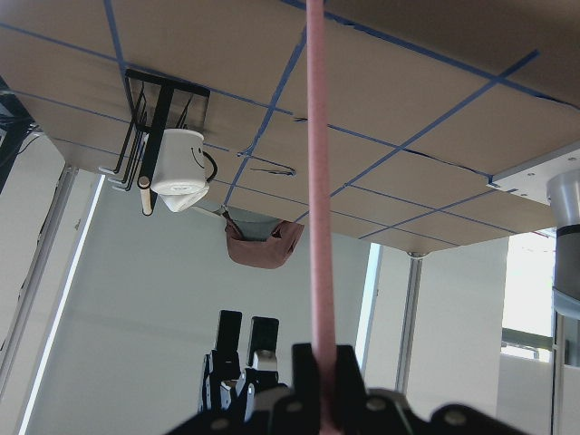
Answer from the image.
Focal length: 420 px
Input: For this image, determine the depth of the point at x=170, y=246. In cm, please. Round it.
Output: Around 241 centimeters
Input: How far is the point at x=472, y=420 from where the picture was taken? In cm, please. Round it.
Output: Around 10 centimeters
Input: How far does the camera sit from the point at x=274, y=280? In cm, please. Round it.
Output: Around 252 centimeters
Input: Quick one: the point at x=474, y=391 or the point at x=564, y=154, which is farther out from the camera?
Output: The point at x=474, y=391
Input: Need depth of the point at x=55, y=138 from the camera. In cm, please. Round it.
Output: Around 105 centimeters
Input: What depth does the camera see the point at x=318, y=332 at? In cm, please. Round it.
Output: Around 15 centimeters
